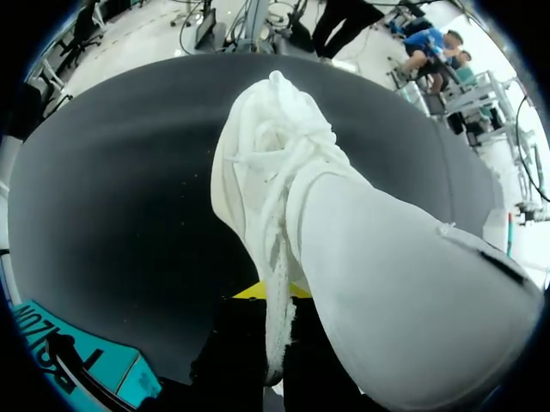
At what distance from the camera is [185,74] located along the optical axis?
15.7cm

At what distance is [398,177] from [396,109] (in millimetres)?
142

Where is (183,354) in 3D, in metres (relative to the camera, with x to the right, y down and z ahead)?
(-0.105, 0.162, 0.137)

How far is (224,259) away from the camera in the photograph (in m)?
0.157

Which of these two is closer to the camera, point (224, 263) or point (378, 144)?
point (224, 263)

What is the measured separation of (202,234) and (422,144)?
1.276ft

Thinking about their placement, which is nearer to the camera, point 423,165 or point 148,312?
point 148,312

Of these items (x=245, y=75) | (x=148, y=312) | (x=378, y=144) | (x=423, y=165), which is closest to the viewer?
(x=148, y=312)

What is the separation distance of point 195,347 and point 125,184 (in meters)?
0.189

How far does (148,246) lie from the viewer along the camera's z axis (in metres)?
0.140

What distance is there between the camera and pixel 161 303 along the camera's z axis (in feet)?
0.455

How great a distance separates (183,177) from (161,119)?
7.6 cm

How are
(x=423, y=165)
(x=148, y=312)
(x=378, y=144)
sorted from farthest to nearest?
(x=423, y=165) > (x=378, y=144) > (x=148, y=312)

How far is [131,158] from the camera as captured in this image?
140mm

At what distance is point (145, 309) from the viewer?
13.3cm

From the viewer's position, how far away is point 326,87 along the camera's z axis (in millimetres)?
200

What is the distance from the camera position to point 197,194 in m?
0.155

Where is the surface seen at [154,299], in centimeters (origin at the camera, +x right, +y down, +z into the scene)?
(-12.4, 8.9, 13.7)

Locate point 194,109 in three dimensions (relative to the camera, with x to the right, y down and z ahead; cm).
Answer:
(-8.8, -10.9, 15.8)

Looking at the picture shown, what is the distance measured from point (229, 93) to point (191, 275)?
19.4 centimetres

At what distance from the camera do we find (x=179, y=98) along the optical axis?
15.4 centimetres

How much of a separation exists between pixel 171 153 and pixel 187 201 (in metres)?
0.053
